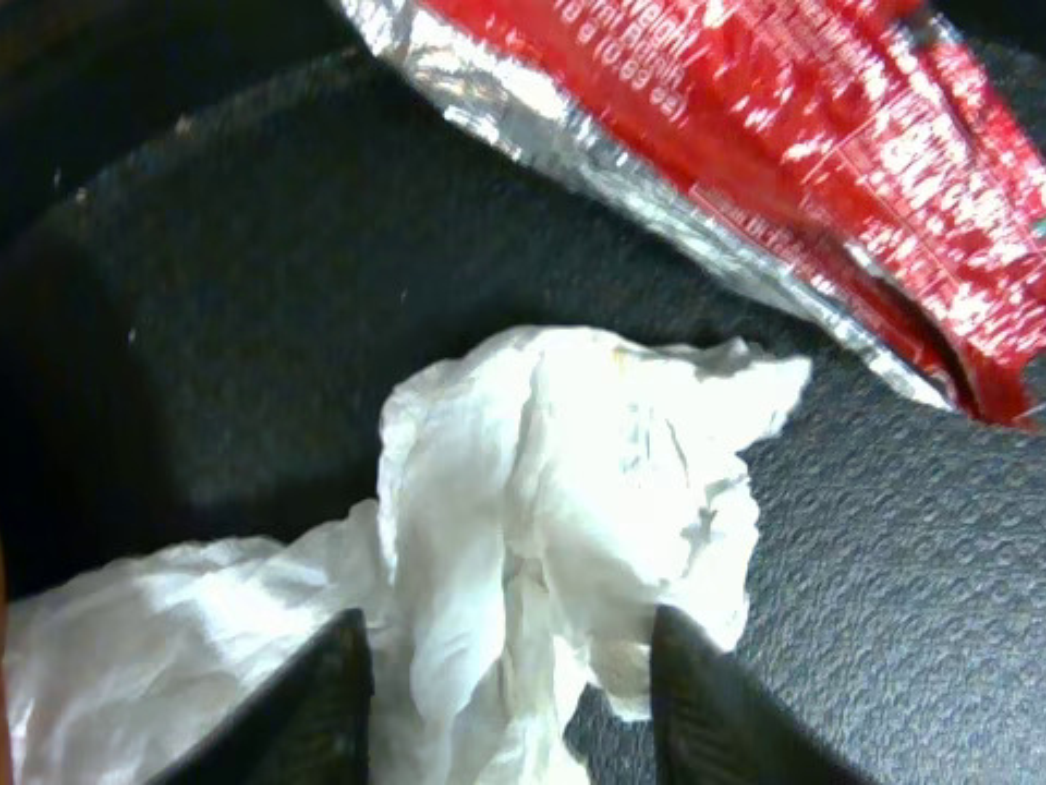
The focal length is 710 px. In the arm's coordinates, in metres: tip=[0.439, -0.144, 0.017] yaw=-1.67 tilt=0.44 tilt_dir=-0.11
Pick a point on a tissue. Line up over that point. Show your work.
Tissue: at (561, 515)
Going straight down, the gripper lands at: (509, 645)
Error right in the picture: about 0.007 m
Error up in the picture: about 0.018 m
Picture right, in the arm's axes = (cos(yaw), sin(yaw)) = (cos(-1.67), sin(-1.67)) = (-0.099, -0.995)
Picture up, in the arm's axes = (-sin(yaw), cos(yaw)) = (0.995, -0.099)
Move = error right * picture right + error up * picture up = 0.007 * (-0.099, -0.995) + 0.018 * (0.995, -0.099) = (0.017, -0.009) m
New position = tip + move = (0.439, -0.144) + (0.017, -0.009) = (0.456, -0.153) m
Distance to move = sqrt(0.017^2 + (-0.009)^2) = 0.019 m
Lined up to begin with (within 0.02 m)? 0.019 < 0.02, so yes
